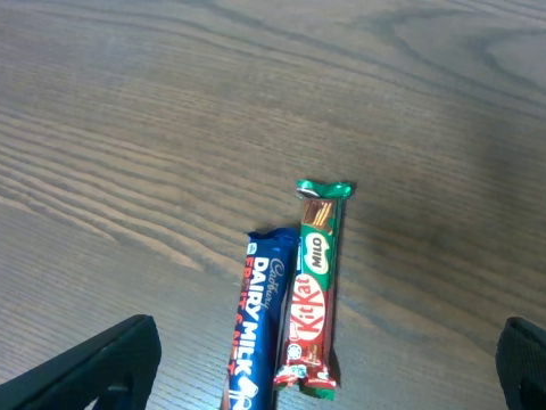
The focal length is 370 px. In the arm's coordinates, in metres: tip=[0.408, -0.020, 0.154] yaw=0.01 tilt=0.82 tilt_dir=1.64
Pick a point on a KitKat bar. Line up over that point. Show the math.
KitKat bar: pixel (307, 345)
Where the gripper would land: (336, 341)
Error right in the image ≈ -0.018 m
Error up in the image ≈ -0.003 m
Image right, in the arm's axes = (cos(yaw), sin(yaw)) = (cos(0.01), sin(0.01)) = (1.000, 0.010)
Image up, in the arm's axes = (-sin(yaw), cos(yaw)) = (-0.010, 1.000)
Move = error right × image right + error up × image up = -0.018 × (1.000, 0.010) + (-0.003) × (-0.010, 1.000) = (-0.018, -0.003) m
Target = tip + move = (0.408, -0.020) + (-0.018, -0.003) = (0.390, -0.023) m
Length of the move = √((-0.018)² + (-0.003)²) = 0.018 m
Lined up already (within 0.02 m)? 0.018 < 0.02, so yes
